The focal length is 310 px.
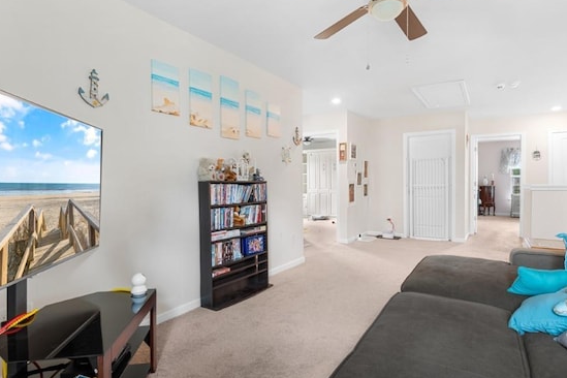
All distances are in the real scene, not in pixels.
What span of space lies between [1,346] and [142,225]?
1297 mm

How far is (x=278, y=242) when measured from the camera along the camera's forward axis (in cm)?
404

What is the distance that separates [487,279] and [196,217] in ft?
8.14

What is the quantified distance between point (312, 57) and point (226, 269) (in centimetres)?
246

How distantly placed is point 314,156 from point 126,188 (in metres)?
7.69

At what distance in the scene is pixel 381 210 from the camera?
22.0 ft

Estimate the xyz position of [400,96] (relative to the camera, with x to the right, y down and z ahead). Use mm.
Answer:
(1891, -1496, 4893)

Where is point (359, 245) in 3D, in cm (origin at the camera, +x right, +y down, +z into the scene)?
(142, 104, 562)

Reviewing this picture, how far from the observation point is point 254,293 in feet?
10.7

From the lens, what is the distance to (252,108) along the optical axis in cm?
362

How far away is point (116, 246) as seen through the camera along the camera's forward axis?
7.61 feet

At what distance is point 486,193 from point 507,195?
638 millimetres

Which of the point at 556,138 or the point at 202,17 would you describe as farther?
the point at 556,138

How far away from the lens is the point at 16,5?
71.7 inches

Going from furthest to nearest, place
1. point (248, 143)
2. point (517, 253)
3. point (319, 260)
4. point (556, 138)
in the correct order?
1. point (556, 138)
2. point (319, 260)
3. point (248, 143)
4. point (517, 253)

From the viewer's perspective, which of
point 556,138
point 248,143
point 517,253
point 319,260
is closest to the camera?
point 517,253

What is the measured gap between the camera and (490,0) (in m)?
2.30

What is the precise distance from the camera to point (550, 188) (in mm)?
4384

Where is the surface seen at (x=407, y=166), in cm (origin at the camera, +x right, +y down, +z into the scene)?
(264, -47, 643)

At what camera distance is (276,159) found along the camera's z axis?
13.2ft

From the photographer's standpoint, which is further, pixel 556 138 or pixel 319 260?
pixel 556 138

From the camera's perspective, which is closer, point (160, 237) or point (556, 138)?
point (160, 237)

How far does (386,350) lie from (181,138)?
7.75 feet
